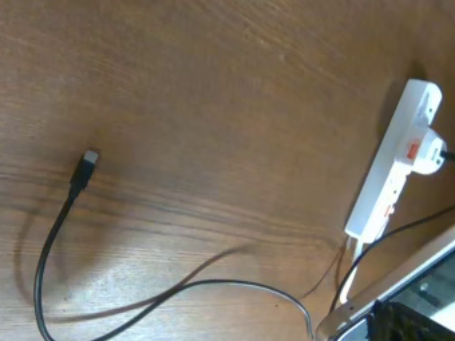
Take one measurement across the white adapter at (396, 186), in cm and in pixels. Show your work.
Real size ≈ 20.2 cm
Opposite edges: (373, 241), (438, 90)
Size in pixels = √((438 - 373)² + (241 - 90)²) = 164 px
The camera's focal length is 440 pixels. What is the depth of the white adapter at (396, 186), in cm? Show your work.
Depth = focal length · real size / size in pixels = 440 · 20.2 / 164 = 54.2 cm
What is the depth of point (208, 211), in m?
0.379
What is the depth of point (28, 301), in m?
0.297
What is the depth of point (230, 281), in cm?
43.4
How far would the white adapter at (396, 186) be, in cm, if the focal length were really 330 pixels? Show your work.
Depth = focal length · real size / size in pixels = 330 · 20.2 / 164 = 40.6 cm
